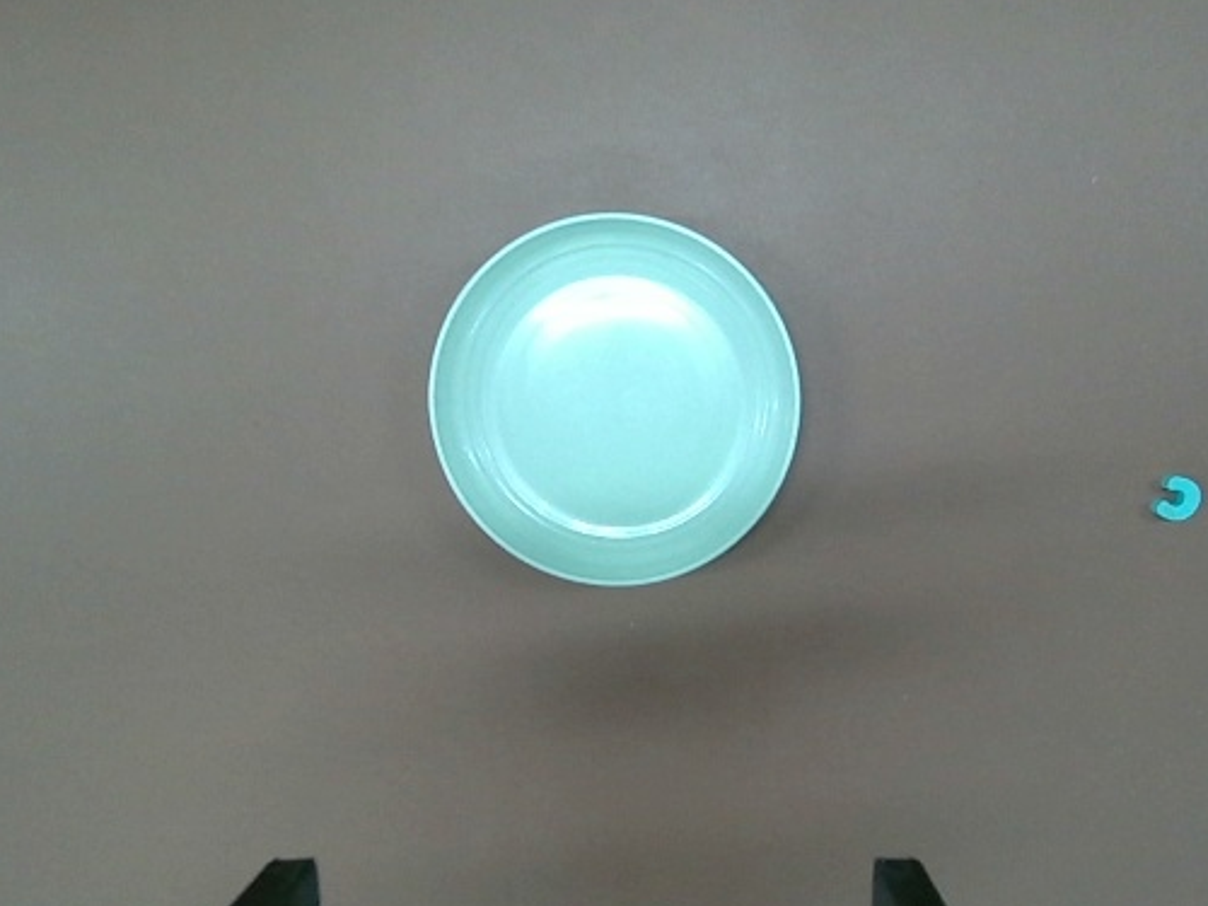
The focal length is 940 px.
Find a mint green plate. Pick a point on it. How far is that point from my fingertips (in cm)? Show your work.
Where the fingertips would meet: pixel (598, 879), depth ≈ 16.4 cm
Mint green plate: pixel (614, 380), depth ≈ 51.1 cm
Forward = object depth − fingertip depth = 51.1 − 16.4 = 34.7 cm
Right of the fingertips ≈ -1.3 cm
Down from the fingertips ≈ -14.1 cm
Total distance = √(forward² + right² + down²) = √(34.7² + (-1.3)² + (-14.1)²) = 37.5 cm
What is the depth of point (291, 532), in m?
0.543
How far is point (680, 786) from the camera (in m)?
0.565
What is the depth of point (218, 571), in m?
0.550
